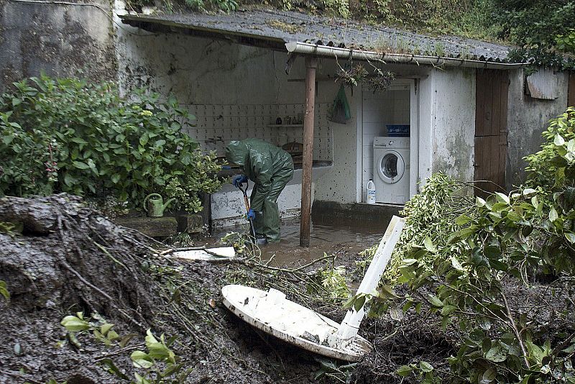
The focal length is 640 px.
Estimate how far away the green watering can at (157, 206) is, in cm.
795.7
